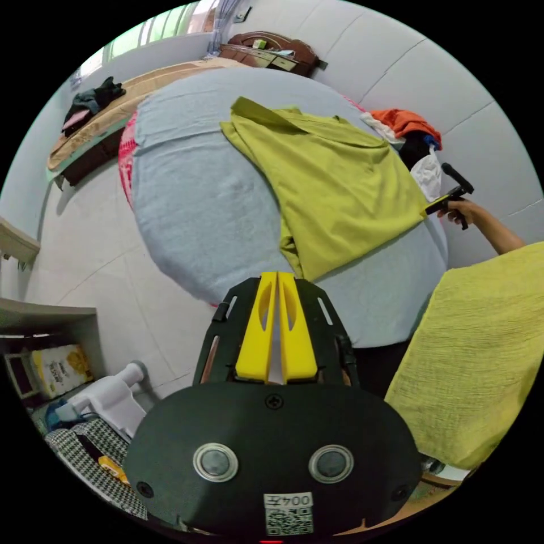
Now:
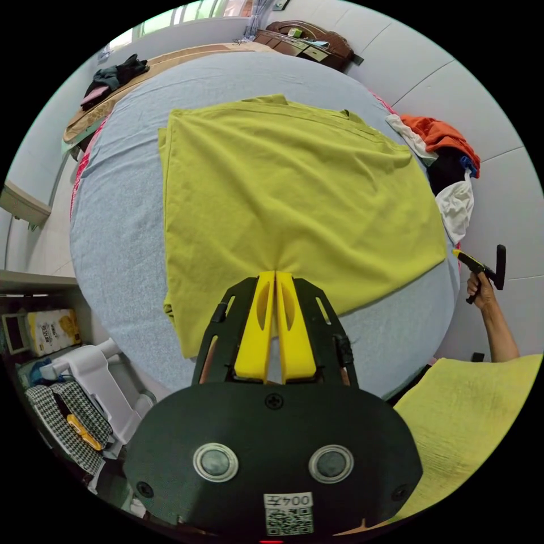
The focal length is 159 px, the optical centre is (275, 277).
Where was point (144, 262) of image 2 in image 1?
[251, 216]
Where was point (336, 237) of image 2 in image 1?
[364, 201]
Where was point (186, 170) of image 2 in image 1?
[268, 155]
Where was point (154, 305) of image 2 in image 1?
[268, 248]
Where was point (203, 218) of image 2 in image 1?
[296, 185]
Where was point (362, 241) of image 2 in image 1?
[377, 204]
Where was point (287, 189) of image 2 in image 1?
[331, 173]
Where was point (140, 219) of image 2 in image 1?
[236, 185]
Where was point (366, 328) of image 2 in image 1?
[397, 259]
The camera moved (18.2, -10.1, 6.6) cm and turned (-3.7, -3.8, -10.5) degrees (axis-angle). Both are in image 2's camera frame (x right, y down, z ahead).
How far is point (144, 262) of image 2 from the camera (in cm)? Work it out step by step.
Same point in image 1: (251, 216)
Lens distortion: too large to triangulate
Depth by eye ≈ 17.9 cm
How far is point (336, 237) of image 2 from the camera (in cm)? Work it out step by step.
Same point in image 1: (364, 201)
Lens distortion: too large to triangulate
Depth by eye ≈ 24.7 cm
